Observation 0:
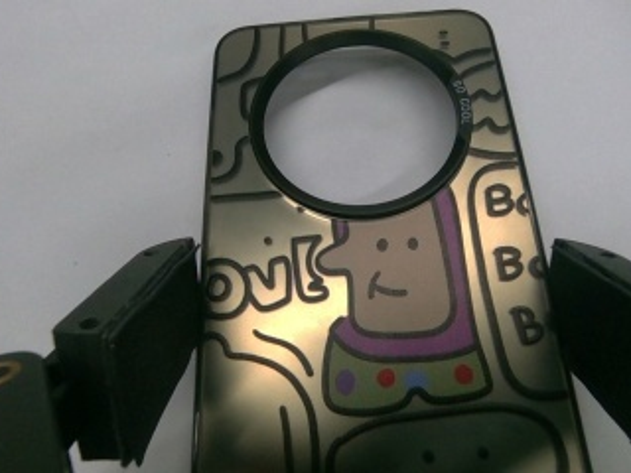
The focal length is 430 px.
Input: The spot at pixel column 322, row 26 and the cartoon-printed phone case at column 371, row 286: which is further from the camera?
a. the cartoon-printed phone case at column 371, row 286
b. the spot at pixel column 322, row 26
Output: b
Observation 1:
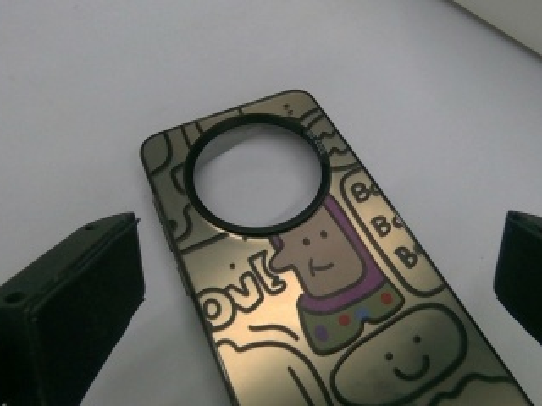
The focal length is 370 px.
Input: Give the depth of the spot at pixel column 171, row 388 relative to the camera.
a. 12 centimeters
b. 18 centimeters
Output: a
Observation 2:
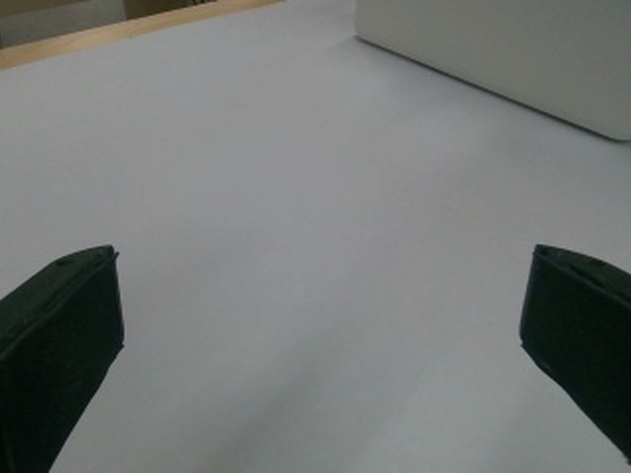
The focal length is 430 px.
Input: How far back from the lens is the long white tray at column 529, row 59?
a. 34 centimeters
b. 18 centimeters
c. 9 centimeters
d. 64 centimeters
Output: a
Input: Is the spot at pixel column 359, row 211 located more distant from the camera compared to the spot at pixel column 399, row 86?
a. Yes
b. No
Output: b
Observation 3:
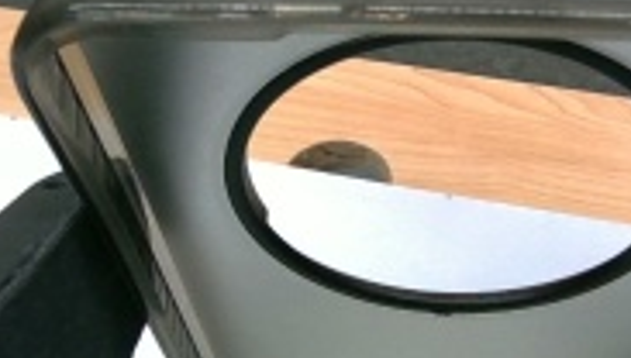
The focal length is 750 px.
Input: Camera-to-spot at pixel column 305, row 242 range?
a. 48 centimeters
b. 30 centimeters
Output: b
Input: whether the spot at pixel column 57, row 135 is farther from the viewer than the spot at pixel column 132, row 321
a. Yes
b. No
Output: b
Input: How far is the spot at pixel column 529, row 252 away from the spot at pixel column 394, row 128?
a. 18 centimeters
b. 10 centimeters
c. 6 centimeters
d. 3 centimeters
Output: b
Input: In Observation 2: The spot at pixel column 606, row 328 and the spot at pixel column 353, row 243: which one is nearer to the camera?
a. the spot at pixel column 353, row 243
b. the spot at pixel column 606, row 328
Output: b
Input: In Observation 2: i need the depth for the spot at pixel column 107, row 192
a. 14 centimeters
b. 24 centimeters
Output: b
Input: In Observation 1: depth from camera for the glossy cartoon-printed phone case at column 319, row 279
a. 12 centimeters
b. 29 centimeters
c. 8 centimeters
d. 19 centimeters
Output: a
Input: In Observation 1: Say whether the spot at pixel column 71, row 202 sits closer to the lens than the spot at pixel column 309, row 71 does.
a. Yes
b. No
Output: a
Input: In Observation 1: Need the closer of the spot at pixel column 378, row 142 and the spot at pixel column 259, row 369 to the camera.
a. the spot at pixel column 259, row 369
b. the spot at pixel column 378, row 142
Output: a
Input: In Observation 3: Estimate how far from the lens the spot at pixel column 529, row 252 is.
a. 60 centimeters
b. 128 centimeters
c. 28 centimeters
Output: c
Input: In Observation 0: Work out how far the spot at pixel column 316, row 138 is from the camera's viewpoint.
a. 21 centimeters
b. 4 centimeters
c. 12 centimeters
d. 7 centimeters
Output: c
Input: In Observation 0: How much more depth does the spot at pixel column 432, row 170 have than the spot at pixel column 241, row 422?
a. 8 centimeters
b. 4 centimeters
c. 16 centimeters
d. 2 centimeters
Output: b
